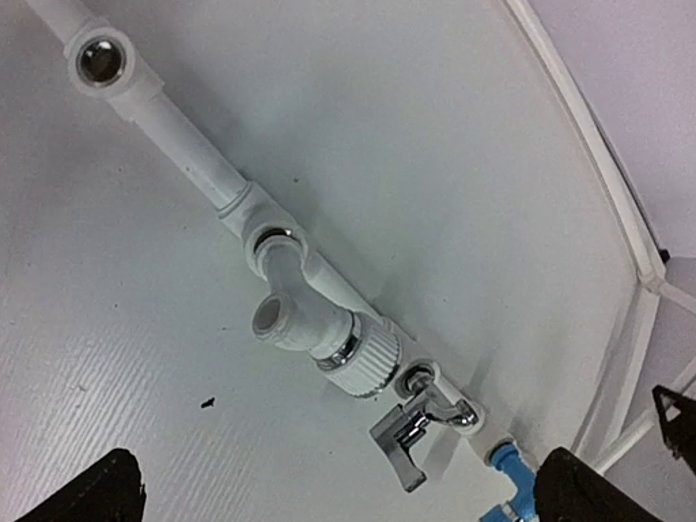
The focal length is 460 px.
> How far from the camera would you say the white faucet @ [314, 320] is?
~18.8 centimetres.
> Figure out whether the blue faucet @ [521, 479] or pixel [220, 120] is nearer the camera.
Pixel [220, 120].
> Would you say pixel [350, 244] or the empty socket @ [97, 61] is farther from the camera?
Pixel [350, 244].
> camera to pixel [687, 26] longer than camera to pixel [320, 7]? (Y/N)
Y.
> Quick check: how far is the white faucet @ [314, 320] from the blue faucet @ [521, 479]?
~29.7 centimetres.
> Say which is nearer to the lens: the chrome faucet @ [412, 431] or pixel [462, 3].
The chrome faucet @ [412, 431].
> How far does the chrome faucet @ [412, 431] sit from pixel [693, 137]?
~62.1 centimetres.
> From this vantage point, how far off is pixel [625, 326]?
~68.9 centimetres.
